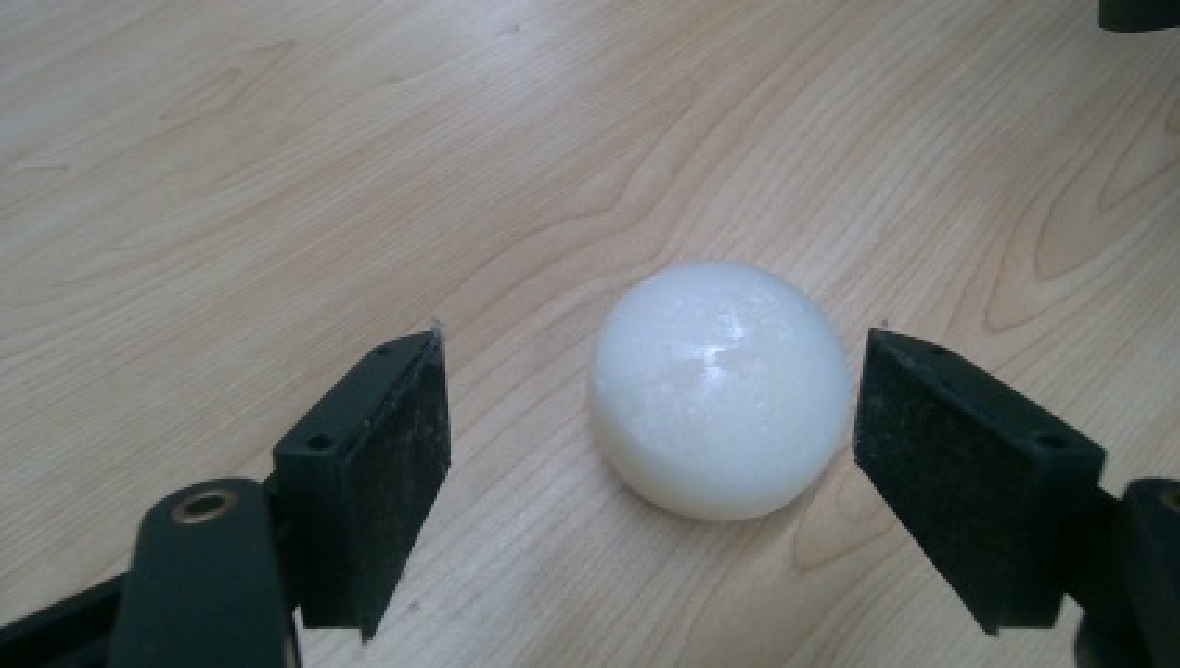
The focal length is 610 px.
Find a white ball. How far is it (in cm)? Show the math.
Position in the image: (719, 371)
Opposite edges: (591, 391), (847, 391)
Apparent span = 847 - 591 = 256 px
Physical span ≈ 6.2 cm
Depth = focal length * physical span / apparent span = 610 * 6.2 / 256 = 14.8 cm
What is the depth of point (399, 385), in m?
0.083
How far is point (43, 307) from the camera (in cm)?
20.3
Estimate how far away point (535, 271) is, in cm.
20.2
